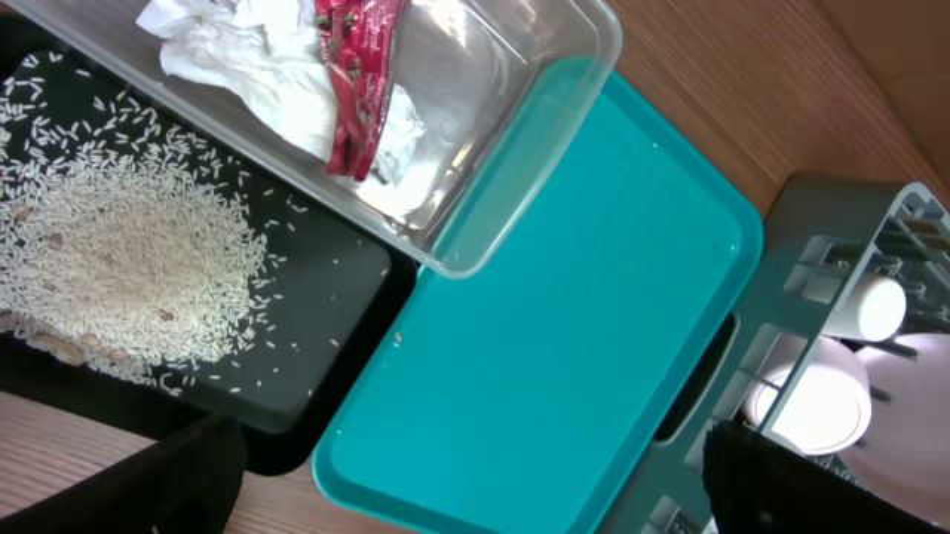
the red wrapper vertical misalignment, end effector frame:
up 8 centimeters
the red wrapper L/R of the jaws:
left
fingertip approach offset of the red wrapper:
25 centimeters
